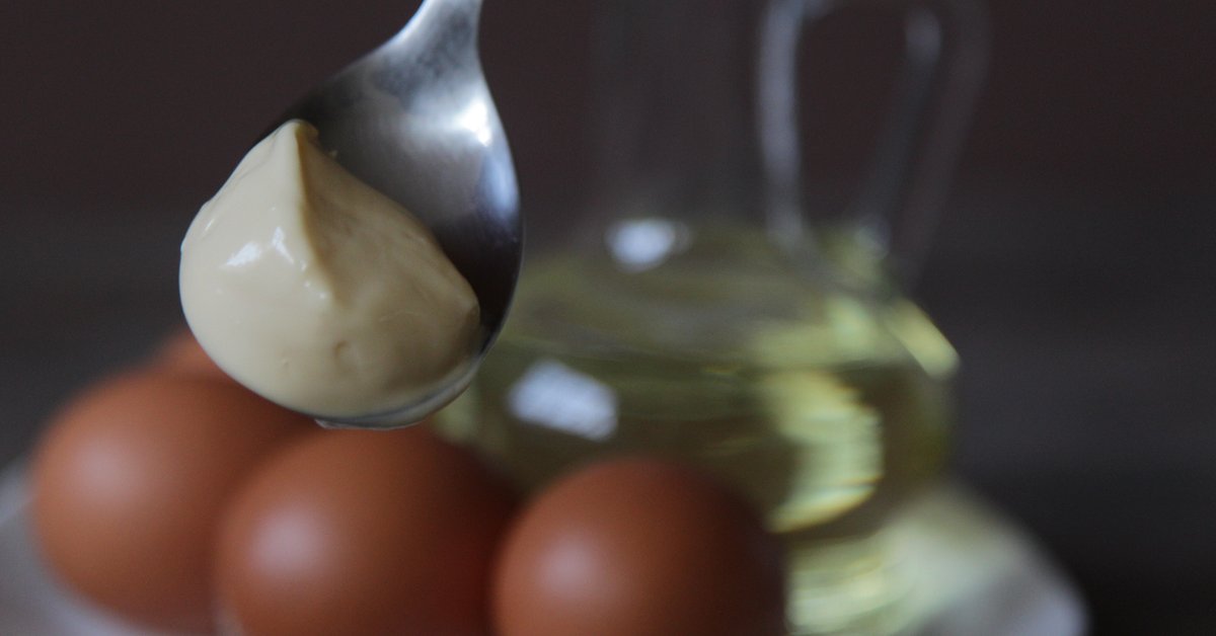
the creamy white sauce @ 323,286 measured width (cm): 3.8
